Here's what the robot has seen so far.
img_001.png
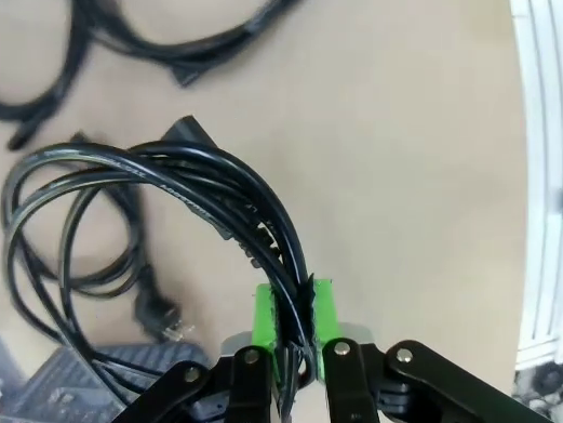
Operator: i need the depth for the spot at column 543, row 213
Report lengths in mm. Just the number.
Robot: 424
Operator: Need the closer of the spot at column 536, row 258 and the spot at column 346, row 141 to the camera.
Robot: spot at column 346, row 141
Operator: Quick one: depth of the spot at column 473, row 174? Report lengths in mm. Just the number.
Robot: 274
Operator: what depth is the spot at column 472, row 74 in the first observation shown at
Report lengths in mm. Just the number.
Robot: 247
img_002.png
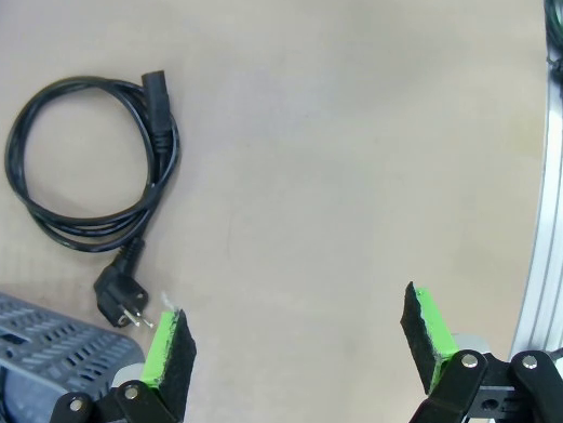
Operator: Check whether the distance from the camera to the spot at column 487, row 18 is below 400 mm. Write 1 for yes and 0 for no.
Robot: 1
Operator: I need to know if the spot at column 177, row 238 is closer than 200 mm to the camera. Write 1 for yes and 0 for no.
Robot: 0
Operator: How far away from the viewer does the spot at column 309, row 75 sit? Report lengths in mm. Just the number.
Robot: 296
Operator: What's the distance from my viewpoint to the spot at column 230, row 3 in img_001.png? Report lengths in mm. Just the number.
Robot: 244
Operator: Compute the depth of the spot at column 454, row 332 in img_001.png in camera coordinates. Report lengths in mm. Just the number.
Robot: 328
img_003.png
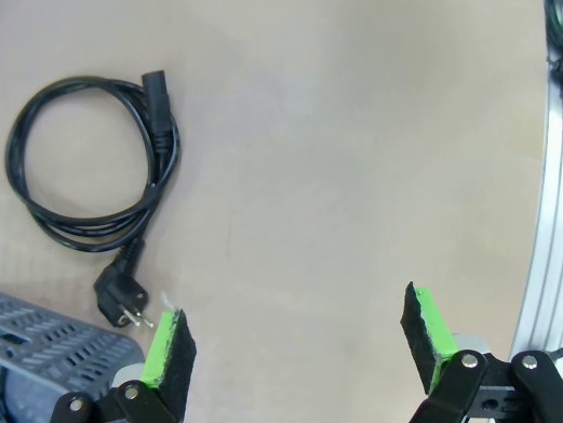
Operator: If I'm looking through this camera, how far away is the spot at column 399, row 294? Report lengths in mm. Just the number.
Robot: 293
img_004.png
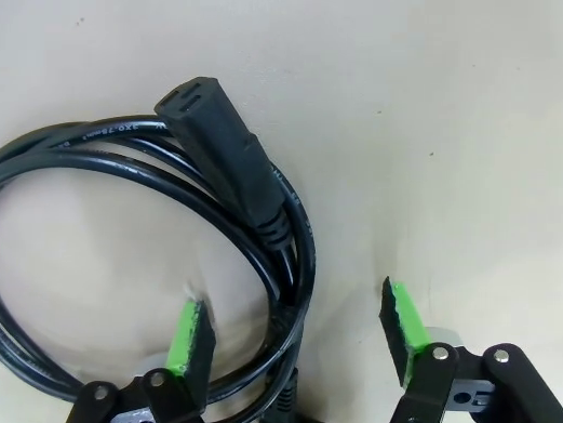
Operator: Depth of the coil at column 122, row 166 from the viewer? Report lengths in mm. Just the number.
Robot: 115
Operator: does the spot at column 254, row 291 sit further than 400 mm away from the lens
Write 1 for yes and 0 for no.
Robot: 0
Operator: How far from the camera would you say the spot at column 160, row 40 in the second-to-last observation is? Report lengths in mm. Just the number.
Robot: 298
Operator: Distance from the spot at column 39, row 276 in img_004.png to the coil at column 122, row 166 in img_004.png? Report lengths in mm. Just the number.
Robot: 80
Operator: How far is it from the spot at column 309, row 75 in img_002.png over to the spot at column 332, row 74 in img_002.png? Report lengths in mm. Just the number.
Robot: 18
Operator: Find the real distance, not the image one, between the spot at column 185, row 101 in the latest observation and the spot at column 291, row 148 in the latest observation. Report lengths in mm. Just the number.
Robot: 50
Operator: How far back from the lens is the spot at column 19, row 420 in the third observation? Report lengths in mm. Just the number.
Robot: 291
